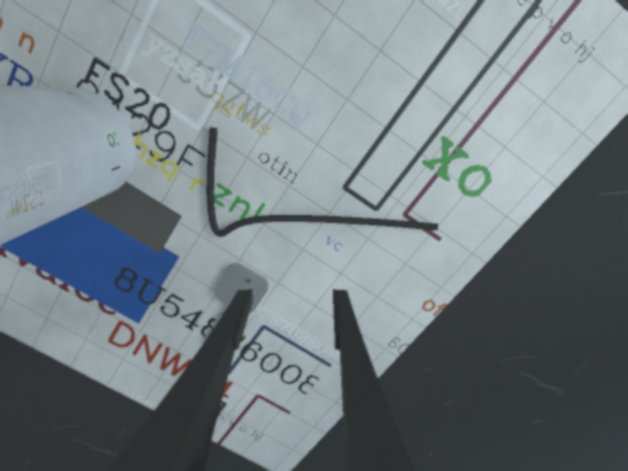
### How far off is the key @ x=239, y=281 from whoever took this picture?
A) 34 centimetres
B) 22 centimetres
B)

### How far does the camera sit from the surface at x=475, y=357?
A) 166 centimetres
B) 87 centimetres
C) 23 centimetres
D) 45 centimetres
C)

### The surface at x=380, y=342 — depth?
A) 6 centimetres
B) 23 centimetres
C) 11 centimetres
B)

